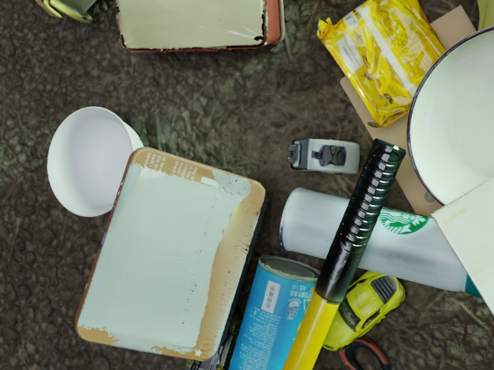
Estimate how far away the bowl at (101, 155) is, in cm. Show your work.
Edges: (113, 112), (65, 208)
Actual span: about 12.0 cm
Apparent span = sqrt((113 - 65)^2 + (208 - 112)^2) = 107 px
Focal length: about 610 px
Distance from the camera = focal length * actual span / apparent span = 610 * 12.0 / 107 = 68.4 cm
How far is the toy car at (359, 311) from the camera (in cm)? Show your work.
Edges: (322, 346), (400, 281)
Actual span: about 10.3 cm
Apparent span = sqrt((400 - 322)^2 + (346 - 281)^2) = 102 px
Distance from the camera = focal length * actual span / apparent span = 610 * 10.3 / 102 = 61.6 cm
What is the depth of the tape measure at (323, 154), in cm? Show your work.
Edges: (288, 152), (359, 157)
Actual span: about 7.3 cm
Apparent span = sqrt((359 - 288)^2 + (157 - 152)^2) = 71 px
Distance from the camera = focal length * actual span / apparent span = 610 * 7.3 / 71 = 62.7 cm
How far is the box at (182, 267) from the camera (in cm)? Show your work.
Edges: (202, 163), (141, 351)
Actual span: about 19.0 cm
Apparent span = sqrt((202 - 141)^2 + (351 - 163)^2) = 198 px
Distance from the camera = focal length * actual span / apparent span = 610 * 19.0 / 198 = 58.5 cm
